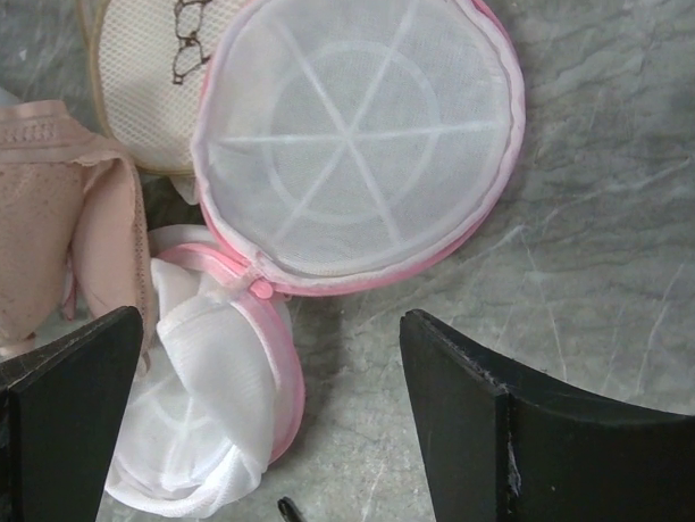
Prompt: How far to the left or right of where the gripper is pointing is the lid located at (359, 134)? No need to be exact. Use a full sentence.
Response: The lateral shift required before the jaws line up with the lid located at (359, 134) is 4 centimetres right.

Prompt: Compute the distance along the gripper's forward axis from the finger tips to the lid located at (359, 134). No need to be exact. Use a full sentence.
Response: The forward offset of the lid located at (359, 134) from the gripper's fingertips along the gripper's axis is 12 centimetres.

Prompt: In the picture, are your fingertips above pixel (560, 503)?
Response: Yes.

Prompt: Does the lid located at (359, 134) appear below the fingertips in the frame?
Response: No.

